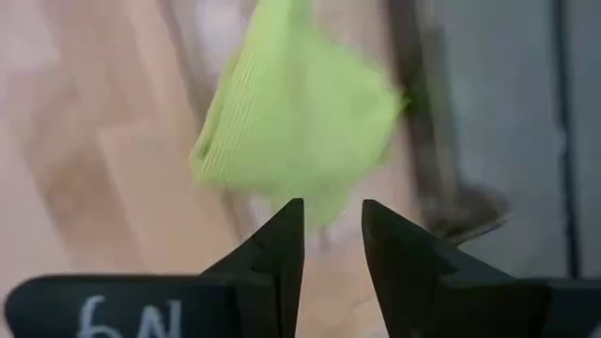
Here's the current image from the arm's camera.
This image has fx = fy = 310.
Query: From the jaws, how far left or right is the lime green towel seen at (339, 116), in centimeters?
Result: 1.6 cm right
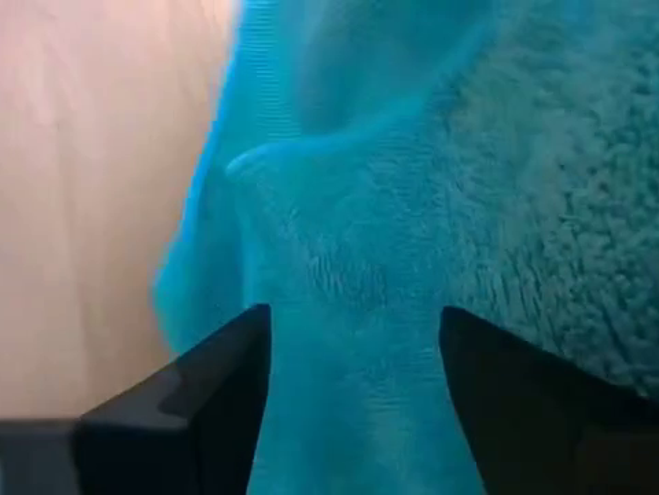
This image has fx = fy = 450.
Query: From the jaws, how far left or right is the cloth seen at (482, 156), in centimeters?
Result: 2.8 cm right
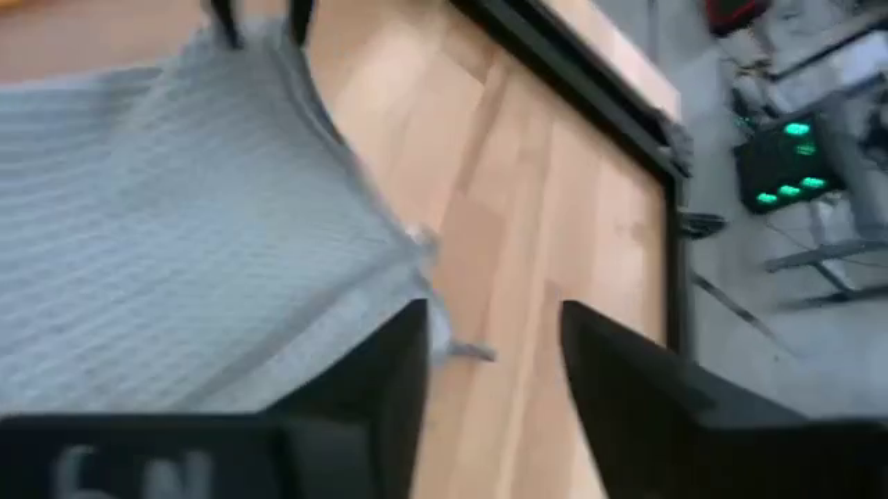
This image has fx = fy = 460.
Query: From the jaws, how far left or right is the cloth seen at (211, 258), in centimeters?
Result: 11.4 cm left
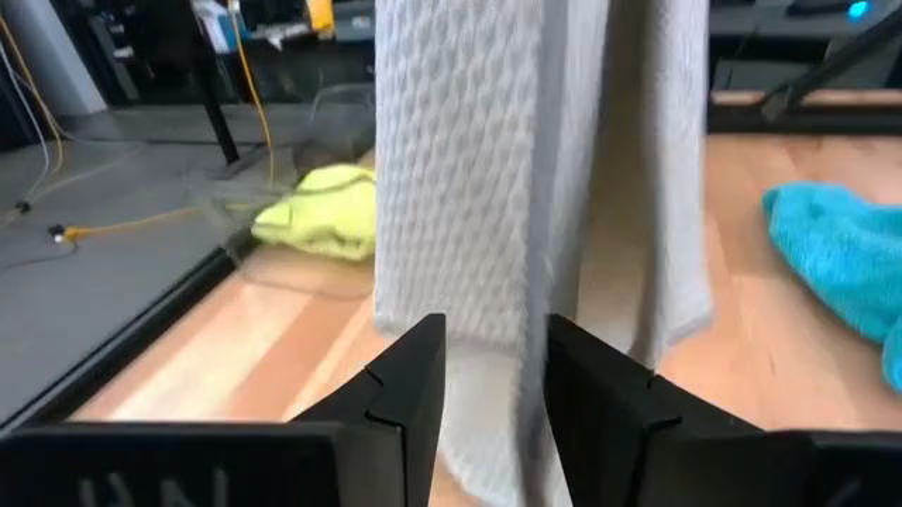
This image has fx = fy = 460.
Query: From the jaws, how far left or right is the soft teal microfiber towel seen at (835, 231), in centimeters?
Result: 27.3 cm right
